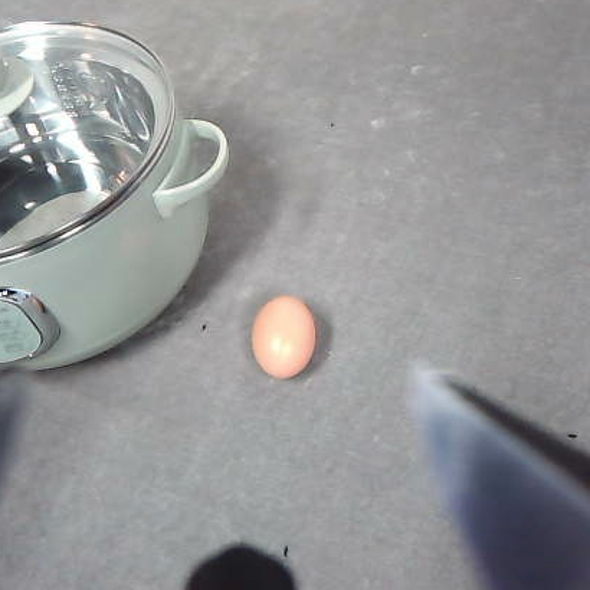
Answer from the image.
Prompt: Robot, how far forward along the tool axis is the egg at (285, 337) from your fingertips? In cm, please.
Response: Roughly 26 cm ahead of the tips.

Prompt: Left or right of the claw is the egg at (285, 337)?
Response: Right.

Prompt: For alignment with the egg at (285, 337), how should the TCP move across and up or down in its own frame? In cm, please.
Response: Go 3 cm right and 13 cm down.

